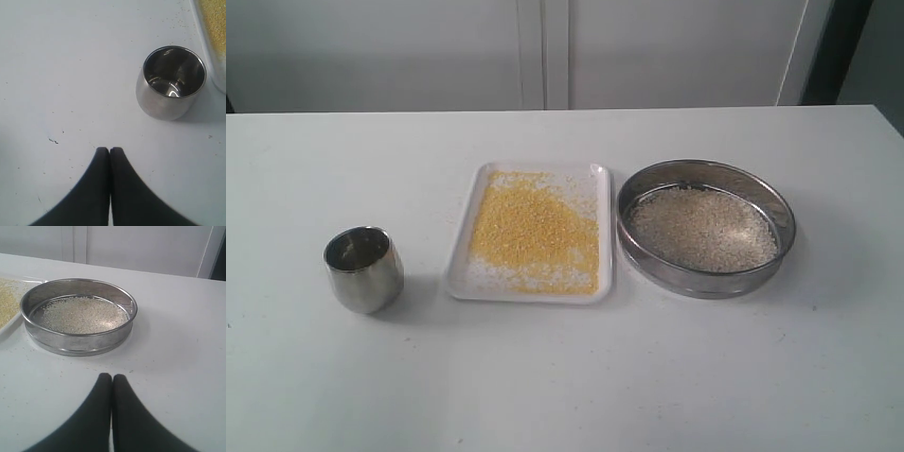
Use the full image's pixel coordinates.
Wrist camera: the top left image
Determine the physical width of the steel cup at <165, 100>. -> 6.5 centimeters
the depth at the steel cup at <165, 100>? -> 24.9 centimeters
